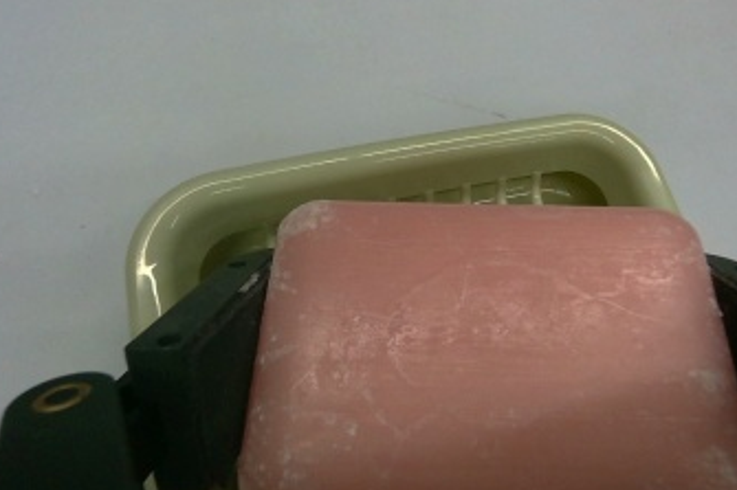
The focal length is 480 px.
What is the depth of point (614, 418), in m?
0.064
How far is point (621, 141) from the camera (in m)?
0.119
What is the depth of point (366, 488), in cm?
6.0
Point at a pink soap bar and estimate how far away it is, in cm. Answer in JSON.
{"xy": [496, 372], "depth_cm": 6.5}
